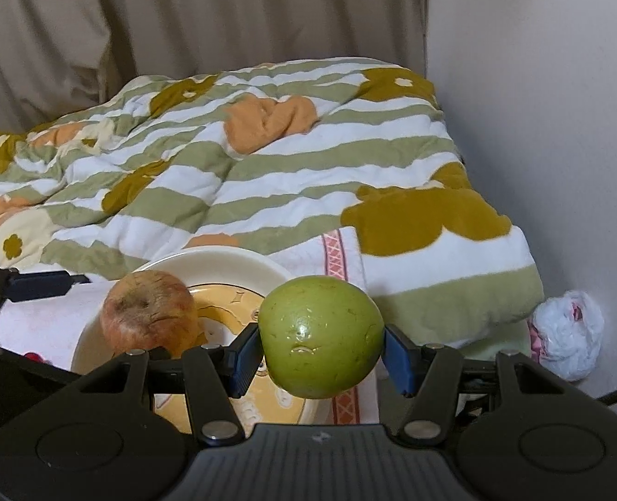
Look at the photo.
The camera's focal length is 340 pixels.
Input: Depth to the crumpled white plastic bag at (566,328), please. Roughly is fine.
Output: 46 cm
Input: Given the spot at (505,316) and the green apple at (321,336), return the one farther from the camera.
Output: The spot at (505,316)
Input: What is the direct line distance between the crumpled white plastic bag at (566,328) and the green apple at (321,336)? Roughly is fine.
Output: 57 cm
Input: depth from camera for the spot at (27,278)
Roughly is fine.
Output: 17 cm
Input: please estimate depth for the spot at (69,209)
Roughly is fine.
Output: 68 cm
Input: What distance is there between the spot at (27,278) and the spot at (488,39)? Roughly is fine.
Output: 91 cm
